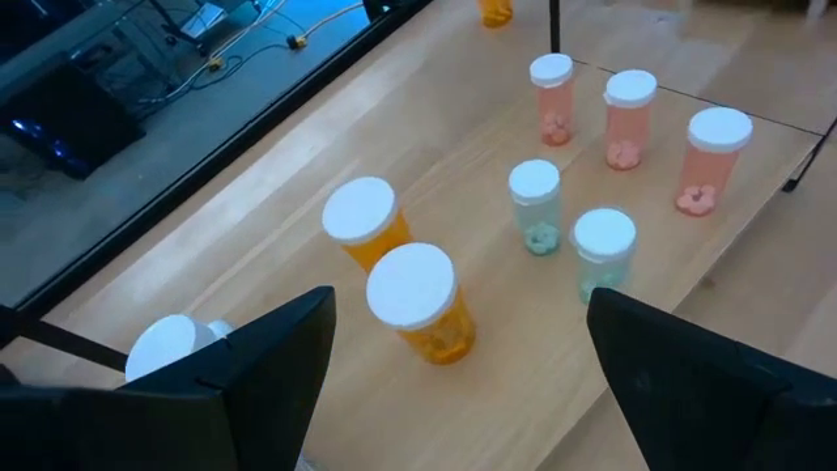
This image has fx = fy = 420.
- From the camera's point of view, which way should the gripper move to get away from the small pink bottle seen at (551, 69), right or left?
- Left
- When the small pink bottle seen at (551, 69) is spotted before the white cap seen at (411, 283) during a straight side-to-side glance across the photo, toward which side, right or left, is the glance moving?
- Left
